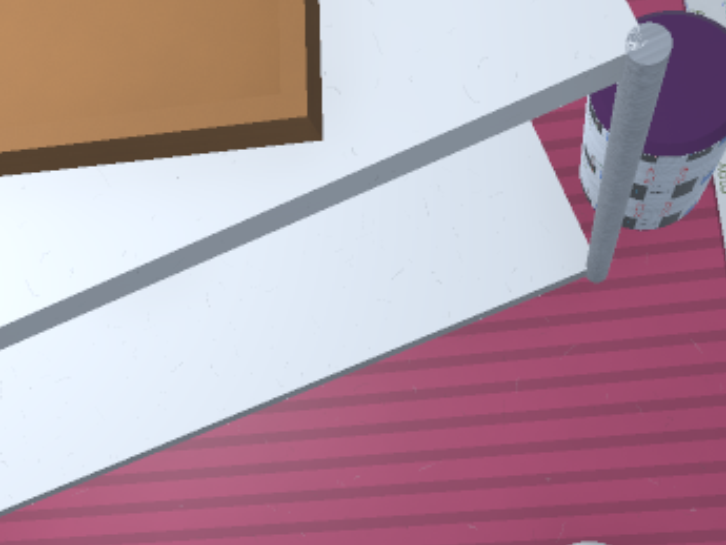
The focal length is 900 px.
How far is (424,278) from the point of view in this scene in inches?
19.28

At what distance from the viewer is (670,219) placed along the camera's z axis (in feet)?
1.550

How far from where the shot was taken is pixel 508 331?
0.491 meters

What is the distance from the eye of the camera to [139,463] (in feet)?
1.691

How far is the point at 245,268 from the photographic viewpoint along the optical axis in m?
0.512

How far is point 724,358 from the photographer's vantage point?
46.6 centimetres

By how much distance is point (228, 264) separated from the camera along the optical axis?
0.514 meters

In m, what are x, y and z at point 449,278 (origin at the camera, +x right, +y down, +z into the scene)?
(0.047, 0.004, 0.487)

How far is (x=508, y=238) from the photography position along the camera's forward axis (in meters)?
0.485

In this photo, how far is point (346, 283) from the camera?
19.60 inches

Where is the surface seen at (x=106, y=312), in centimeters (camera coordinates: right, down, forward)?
(-14.9, 2.3, 52.2)
